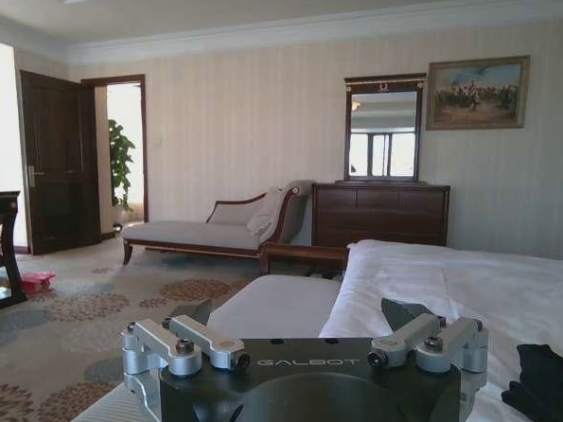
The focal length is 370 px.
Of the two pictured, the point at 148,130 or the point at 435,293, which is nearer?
the point at 435,293

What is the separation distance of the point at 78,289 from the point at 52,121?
2.277 meters

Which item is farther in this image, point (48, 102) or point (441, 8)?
point (48, 102)

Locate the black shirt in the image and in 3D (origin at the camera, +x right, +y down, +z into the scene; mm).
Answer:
[545, 387], at (359, 240, 501)

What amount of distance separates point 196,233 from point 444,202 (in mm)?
2231

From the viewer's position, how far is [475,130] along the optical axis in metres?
3.399

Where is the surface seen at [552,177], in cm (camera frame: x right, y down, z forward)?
(235.5, -29.2, 325.5)

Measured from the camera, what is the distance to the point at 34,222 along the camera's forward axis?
4072mm

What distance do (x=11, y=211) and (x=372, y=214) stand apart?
2760mm

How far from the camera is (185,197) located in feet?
14.195

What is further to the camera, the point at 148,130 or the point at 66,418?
the point at 148,130

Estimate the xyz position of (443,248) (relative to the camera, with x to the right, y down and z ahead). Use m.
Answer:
(0.715, 0.166, 1.647)

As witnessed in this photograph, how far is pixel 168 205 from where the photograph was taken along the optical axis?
4.405m

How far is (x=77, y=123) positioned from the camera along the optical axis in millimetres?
4487

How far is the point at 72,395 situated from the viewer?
155.3 cm

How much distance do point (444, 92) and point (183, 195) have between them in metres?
2.928

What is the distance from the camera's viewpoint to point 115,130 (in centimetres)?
493.9

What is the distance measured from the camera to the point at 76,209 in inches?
179.08
